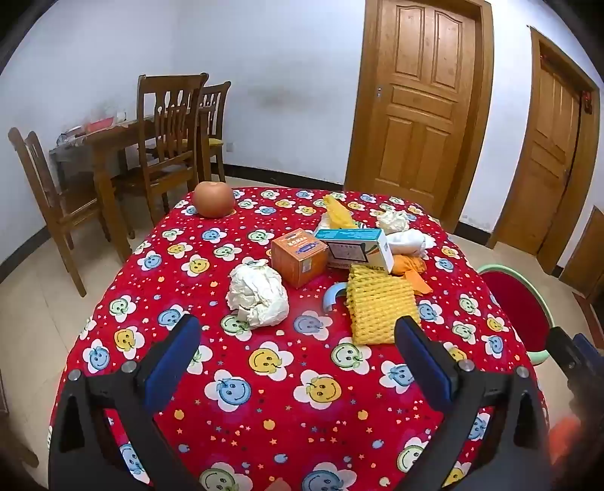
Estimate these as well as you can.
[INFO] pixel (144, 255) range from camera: 28 cm.
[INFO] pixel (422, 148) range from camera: 154 cm.
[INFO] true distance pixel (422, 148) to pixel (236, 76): 168 cm.
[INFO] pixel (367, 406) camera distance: 15 cm.
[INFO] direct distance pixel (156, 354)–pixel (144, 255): 27 cm.
